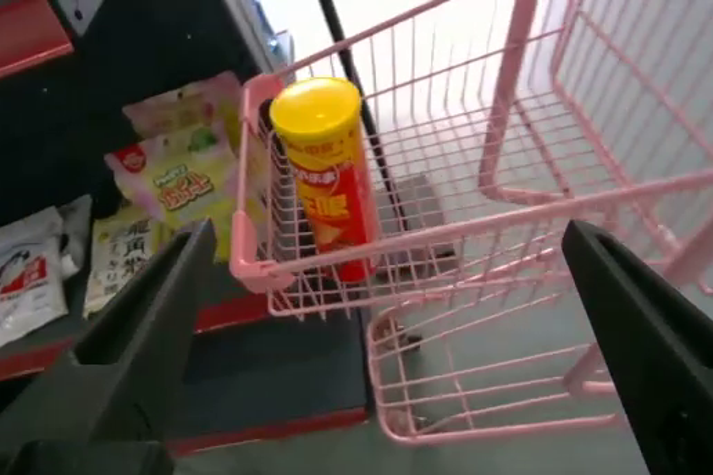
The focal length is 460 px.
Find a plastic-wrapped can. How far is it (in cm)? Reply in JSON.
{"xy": [315, 108], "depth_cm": 33.7}
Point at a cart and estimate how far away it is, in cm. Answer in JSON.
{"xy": [502, 94], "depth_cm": 64.9}
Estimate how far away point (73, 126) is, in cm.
73.6
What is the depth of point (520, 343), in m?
1.02
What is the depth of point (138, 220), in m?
0.76
